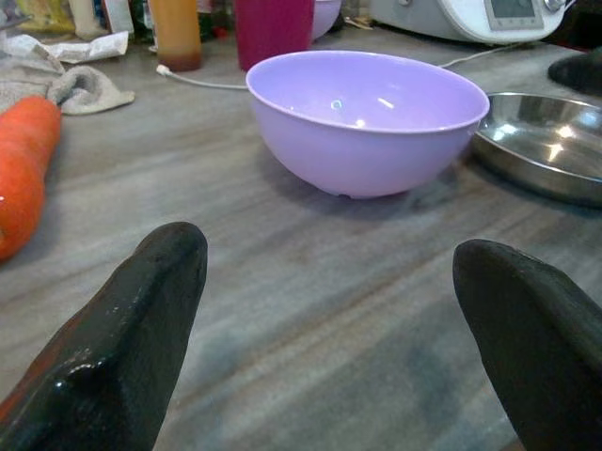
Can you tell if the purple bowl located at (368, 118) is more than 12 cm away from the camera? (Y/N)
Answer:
Y.
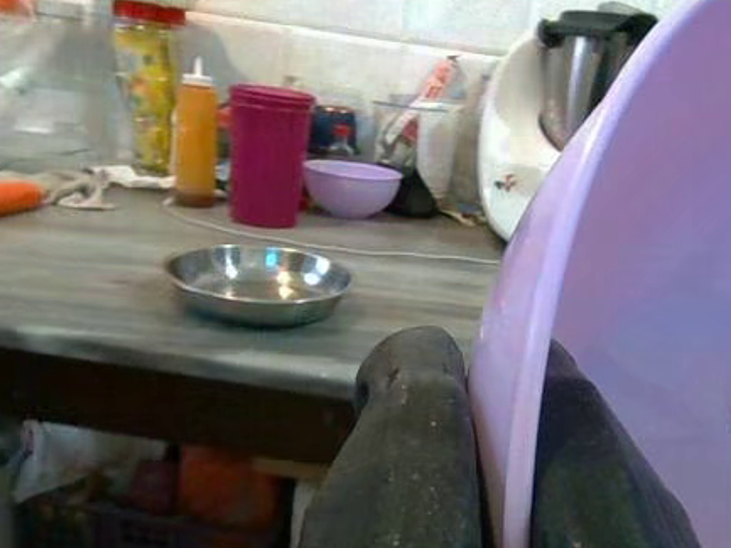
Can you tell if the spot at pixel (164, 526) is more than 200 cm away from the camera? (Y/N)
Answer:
N.
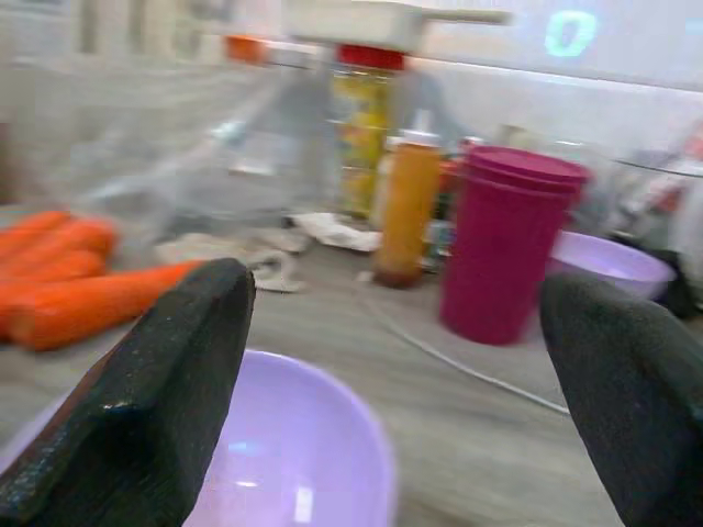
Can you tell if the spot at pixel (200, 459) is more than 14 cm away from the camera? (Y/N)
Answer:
N.
